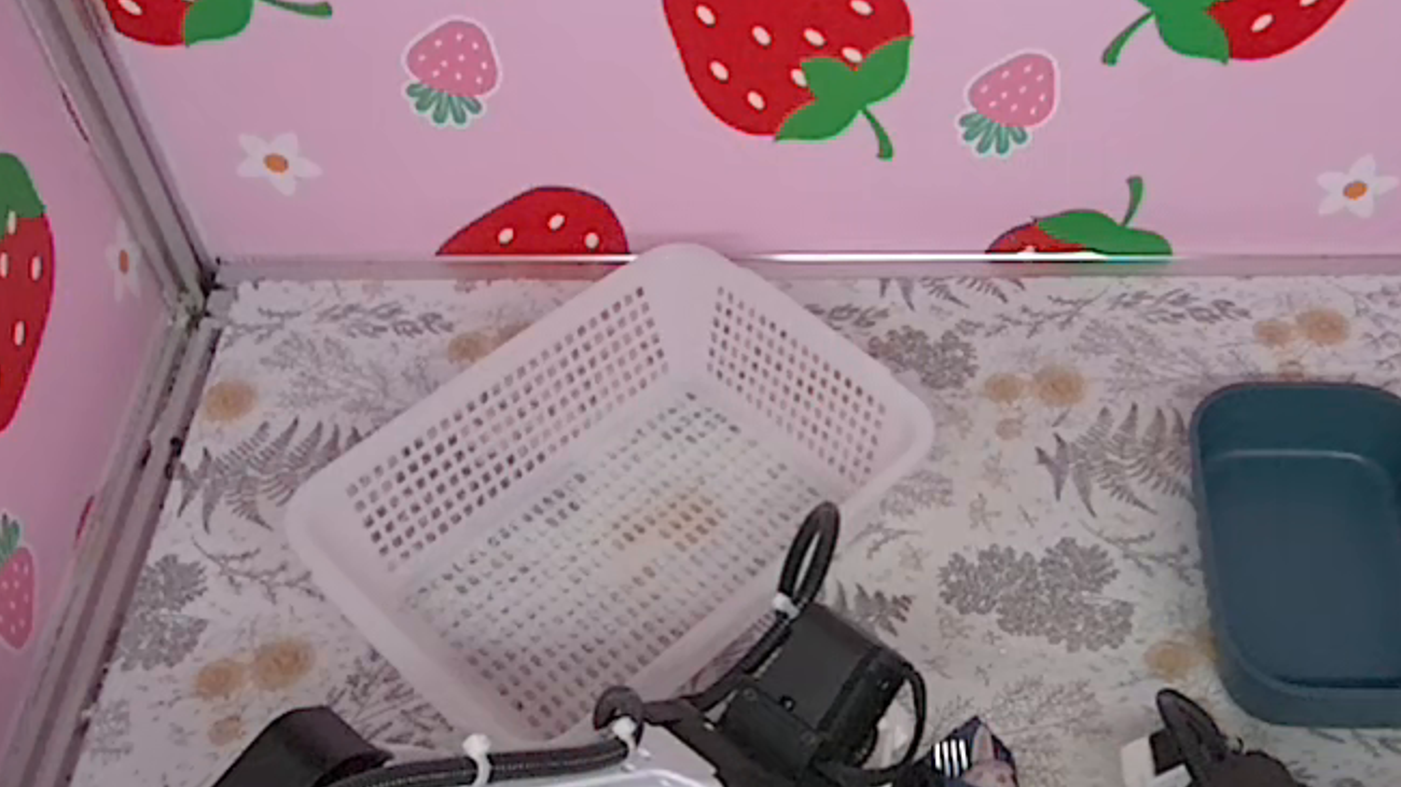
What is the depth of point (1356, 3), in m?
1.102
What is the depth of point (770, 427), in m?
1.117
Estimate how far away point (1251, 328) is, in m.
1.210
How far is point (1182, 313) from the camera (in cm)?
122.2
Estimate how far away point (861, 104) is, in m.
1.174
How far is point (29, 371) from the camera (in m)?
1.058
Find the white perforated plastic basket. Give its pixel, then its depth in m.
(587, 520), 1.079 m
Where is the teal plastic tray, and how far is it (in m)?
(1328, 525), 1.084 m
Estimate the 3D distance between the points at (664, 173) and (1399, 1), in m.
0.550
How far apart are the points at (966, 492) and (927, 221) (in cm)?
25.5
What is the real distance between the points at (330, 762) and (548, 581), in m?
0.545
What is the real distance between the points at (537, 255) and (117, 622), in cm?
41.2
